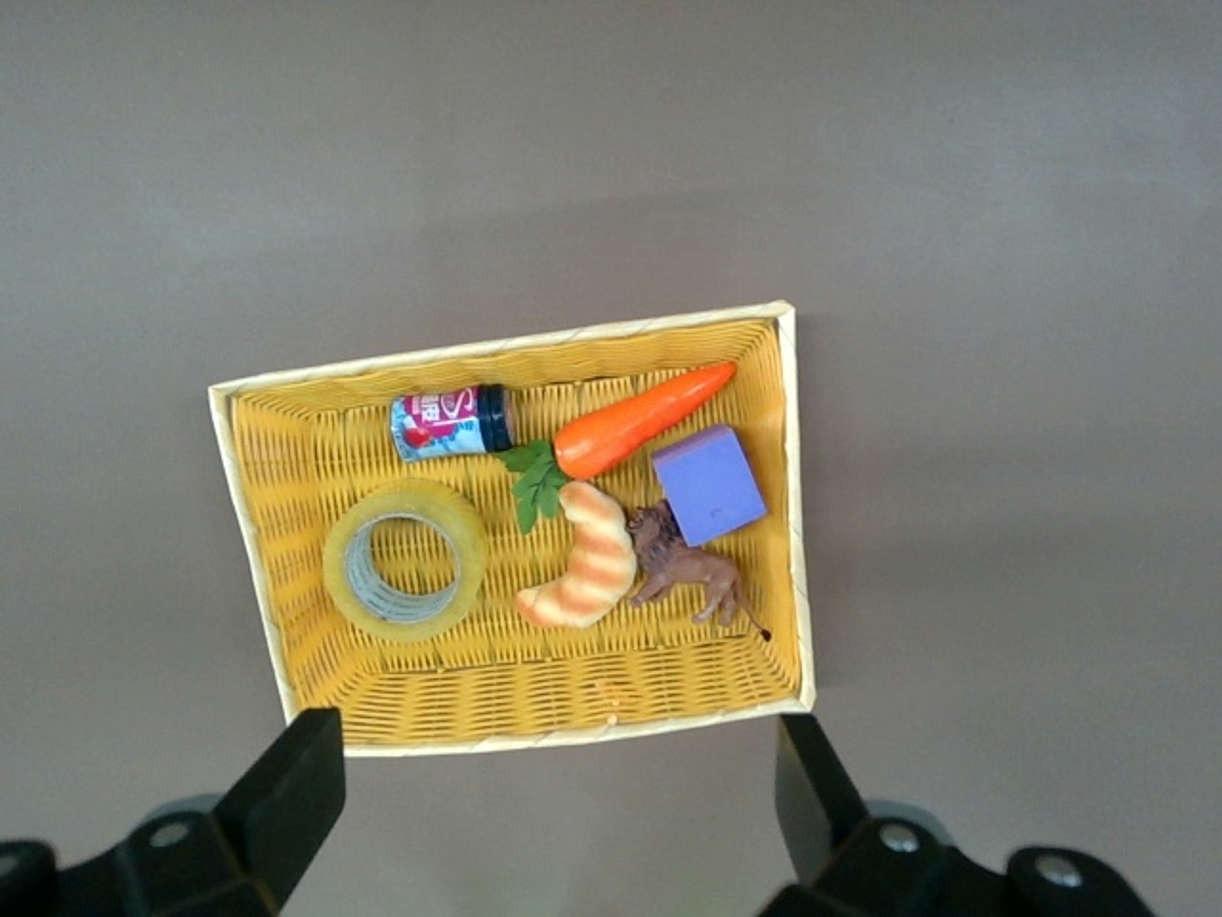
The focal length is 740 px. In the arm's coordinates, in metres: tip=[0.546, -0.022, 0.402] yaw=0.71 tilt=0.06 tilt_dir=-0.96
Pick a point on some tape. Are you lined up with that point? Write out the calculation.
Tape: pixel (405, 558)
Going straight down, the gripper lands at: (597, 458)
Error right in the image ≈ -0.151 m
Error up in the image ≈ -0.085 m
Image right, in the arm's axes = (cos(yaw), sin(yaw)) = (cos(0.71), sin(0.71)) = (0.758, 0.652)
Image up, in the arm's axes = (-sin(yaw), cos(yaw)) = (-0.652, 0.758)
Move = error right × image right + error up × image up = -0.151 × (0.758, 0.652) + (-0.085) × (-0.652, 0.758) = (-0.059, -0.163) m
New position = tip + move = (0.546, -0.022) + (-0.059, -0.163) = (0.487, -0.185) m
Length of the move = √((-0.059)² + (-0.163)²) = 0.173 m
Lined up (within 0.02 m)? 0.173 ≥ 0.02, so no
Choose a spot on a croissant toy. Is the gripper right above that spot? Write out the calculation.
Croissant toy: pixel (585, 558)
Going straight down, the gripper lands at: (597, 458)
Error right in the image ≈ -0.011 m
Error up in the image ≈ -0.077 m
Image right, in the arm's axes = (cos(yaw), sin(yaw)) = (cos(0.71), sin(0.71)) = (0.758, 0.652)
Image up, in the arm's axes = (-sin(yaw), cos(yaw)) = (-0.652, 0.758)
Move = error right × image right + error up × image up = -0.011 × (0.758, 0.652) + (-0.077) × (-0.652, 0.758) = (0.042, -0.066) m
New position = tip + move = (0.546, -0.022) + (0.042, -0.066) = (0.588, -0.088) m
Length of the move = √(0.042² + (-0.066)²) = 0.078 m
Lined up (within 0.02 m)? 0.078 ≥ 0.02, so no
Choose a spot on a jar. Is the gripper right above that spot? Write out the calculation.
Jar: pixel (451, 423)
Going straight down, the gripper lands at: (597, 458)
Error right in the image ≈ -0.098 m
Error up in the image ≈ 0.027 m
Image right, in the arm's axes = (cos(yaw), sin(yaw)) = (cos(0.71), sin(0.71)) = (0.758, 0.652)
Image up, in the arm's axes = (-sin(yaw), cos(yaw)) = (-0.652, 0.758)
Move = error right × image right + error up × image up = -0.098 × (0.758, 0.652) + 0.027 × (-0.652, 0.758) = (-0.092, -0.043) m
New position = tip + move = (0.546, -0.022) + (-0.092, -0.043) = (0.454, -0.065) m
Length of the move = √((-0.092)² + (-0.043)²) = 0.102 m
Lined up (within 0.02 m)? 0.102 ≥ 0.02, so no
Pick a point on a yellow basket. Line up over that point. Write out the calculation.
Yellow basket: pixel (260, 518)
Going straight down, the gripper lands at: (597, 458)
Error right in the image ≈ -0.237 m
Error up in the image ≈ -0.040 m
Image right, in the arm's axes = (cos(yaw), sin(yaw)) = (cos(0.71), sin(0.71)) = (0.758, 0.652)
Image up, in the arm's axes = (-sin(yaw), cos(yaw)) = (-0.652, 0.758)
Move = error right × image right + error up × image up = -0.237 × (0.758, 0.652) + (-0.040) × (-0.652, 0.758) = (-0.154, -0.185) m
New position = tip + move = (0.546, -0.022) + (-0.154, -0.185) = (0.392, -0.207) m
Length of the move = √((-0.154)² + (-0.185)²) = 0.241 m
Lined up already (within 0.02 m)? 0.241 ≥ 0.02, so no
